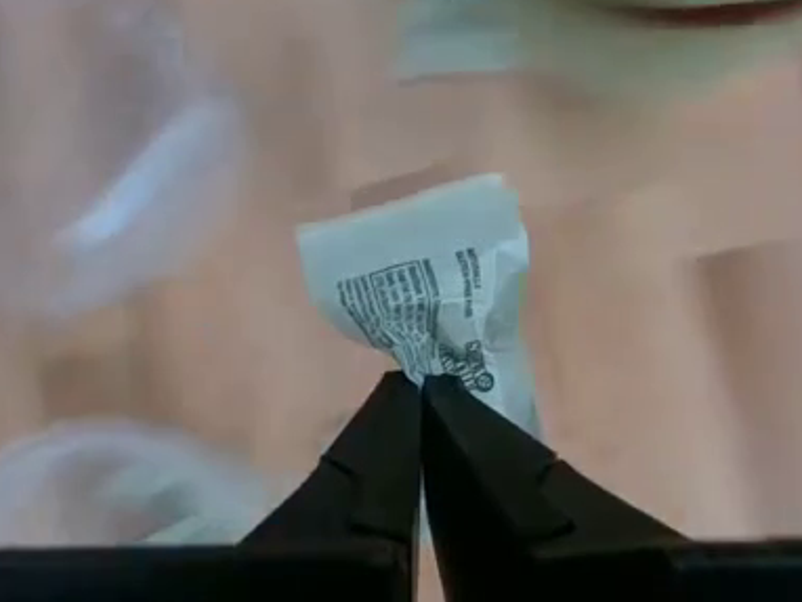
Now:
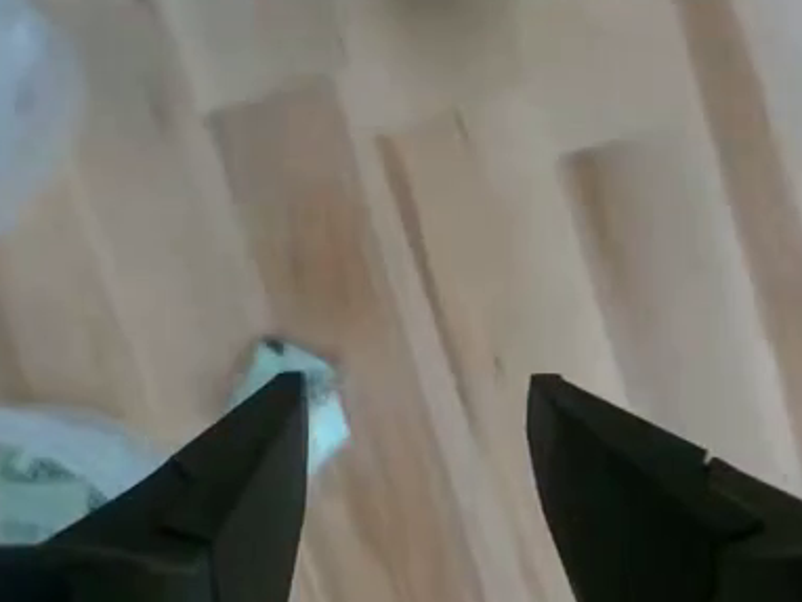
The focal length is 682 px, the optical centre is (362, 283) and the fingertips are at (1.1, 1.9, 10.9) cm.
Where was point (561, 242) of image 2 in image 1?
[684, 340]
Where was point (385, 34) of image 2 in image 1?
[527, 130]
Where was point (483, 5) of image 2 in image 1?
[627, 109]
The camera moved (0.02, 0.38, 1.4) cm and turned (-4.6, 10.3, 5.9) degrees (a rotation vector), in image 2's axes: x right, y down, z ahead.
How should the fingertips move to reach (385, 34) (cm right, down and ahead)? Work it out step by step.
In image 1: (527, 130)
Lens distortion: small
With the camera's turn undone = (527, 130) rotated by (4.6, -10.3, -5.9) degrees = (384, 66)
Parallax in y = 66 - 34 = 32 px
Pixels from centre = 66 - 283 = -217 px
Depth = (focal length * move down - pixels from centre * move ahead) / parallax = (682 * 0.38 - (-217) * 1.4) / 32 = (259.16 - (-303.8)) / 32 = 562.96 / 32 = 17.6 cm
Right of the camera = (x - centre x) * depth / focal length = (385 - 362) * 17.6 / 682 = 0.6 cm
Down from the camera = (y - centre y) * depth / focal length = (34 - 283) * 17.6 / 682 = -6.4 cm
From the fingertips = (right, down, depth) - fingertips = (0.6, -6.4, 17.6) - (1.1, 1.9, 10.9) = (-0.5, -8.3, 6.7) cm
Between the fingers? no
